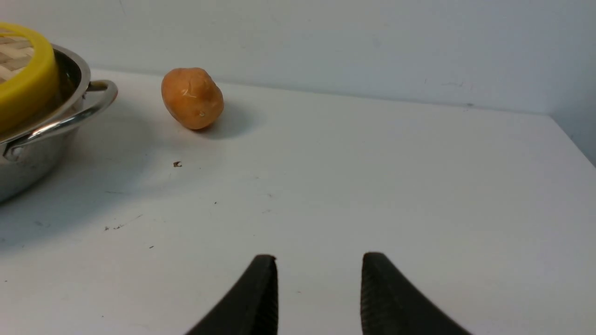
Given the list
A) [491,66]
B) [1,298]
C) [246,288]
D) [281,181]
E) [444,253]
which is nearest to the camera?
[246,288]

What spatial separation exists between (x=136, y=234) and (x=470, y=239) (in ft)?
0.900

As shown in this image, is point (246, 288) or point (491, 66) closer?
point (246, 288)

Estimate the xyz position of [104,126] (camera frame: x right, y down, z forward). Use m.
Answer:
(-0.224, -0.054, 0.470)

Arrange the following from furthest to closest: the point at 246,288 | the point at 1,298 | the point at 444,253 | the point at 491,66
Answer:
the point at 491,66
the point at 444,253
the point at 1,298
the point at 246,288

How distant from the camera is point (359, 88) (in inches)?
22.67

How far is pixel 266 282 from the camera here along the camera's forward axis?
0.317 feet

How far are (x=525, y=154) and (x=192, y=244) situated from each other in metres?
0.377

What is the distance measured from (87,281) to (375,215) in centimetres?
23.2

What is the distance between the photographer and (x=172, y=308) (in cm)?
28.4

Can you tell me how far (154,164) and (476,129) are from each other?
0.376m

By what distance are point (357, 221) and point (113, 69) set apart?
0.434m

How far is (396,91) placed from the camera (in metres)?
0.573

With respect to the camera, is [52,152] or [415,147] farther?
[415,147]

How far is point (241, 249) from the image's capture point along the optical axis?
0.331m

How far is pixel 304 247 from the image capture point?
33.7 centimetres

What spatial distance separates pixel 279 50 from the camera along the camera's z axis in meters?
0.556

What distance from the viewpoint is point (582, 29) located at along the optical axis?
50.2cm

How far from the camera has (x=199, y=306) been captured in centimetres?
28.6

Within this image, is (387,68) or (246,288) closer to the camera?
(246,288)

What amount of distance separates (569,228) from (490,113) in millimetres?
223

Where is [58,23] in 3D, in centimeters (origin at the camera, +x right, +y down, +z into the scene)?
(-33.2, -20.4, 56.6)

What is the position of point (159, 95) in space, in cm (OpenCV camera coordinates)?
(-18.8, -10.3, 54.3)
